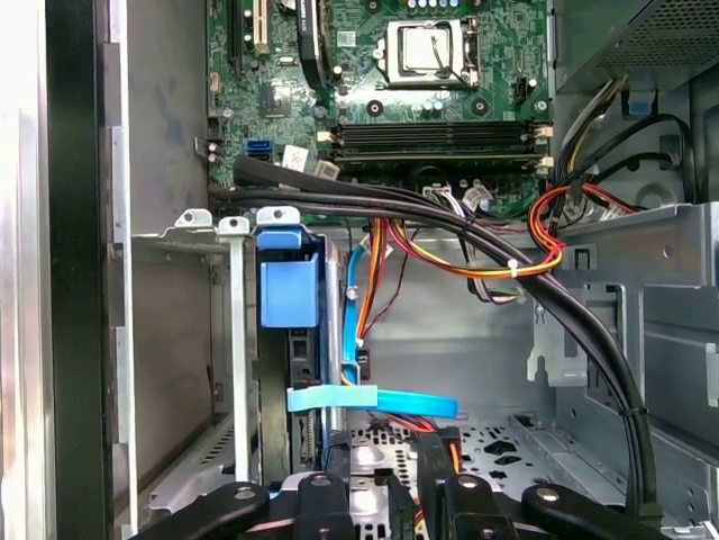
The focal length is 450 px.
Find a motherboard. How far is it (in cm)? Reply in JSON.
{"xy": [367, 90], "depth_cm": 31.6}
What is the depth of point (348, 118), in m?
0.316
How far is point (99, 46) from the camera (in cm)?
16.4
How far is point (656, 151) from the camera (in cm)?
32.3
